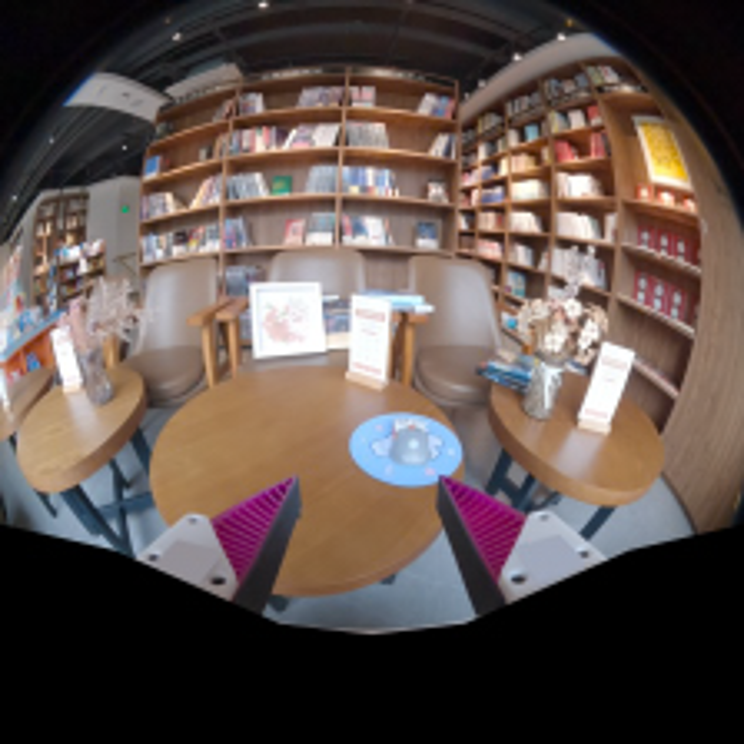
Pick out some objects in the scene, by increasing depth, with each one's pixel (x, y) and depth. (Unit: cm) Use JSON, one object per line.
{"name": "white sign with wooden base", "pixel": [612, 367], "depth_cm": 49.3}
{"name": "blue round mat", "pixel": [370, 443], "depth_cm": 51.8}
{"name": "glass vase", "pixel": [546, 376], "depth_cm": 56.8}
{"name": "white sign with wooden base", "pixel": [370, 327], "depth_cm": 67.1}
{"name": "brown leather chair", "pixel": [174, 353], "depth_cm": 105.6}
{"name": "white framed picture", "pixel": [287, 317], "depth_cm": 108.2}
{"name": "brown leather chair", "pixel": [340, 274], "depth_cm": 123.9}
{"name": "brown leather chair", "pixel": [463, 333], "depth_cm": 134.0}
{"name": "book", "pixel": [280, 184], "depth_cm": 181.2}
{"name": "book", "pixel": [436, 190], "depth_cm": 187.0}
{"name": "book", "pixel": [320, 230], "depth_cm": 188.2}
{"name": "book", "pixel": [293, 234], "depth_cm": 203.8}
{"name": "book", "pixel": [426, 234], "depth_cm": 205.0}

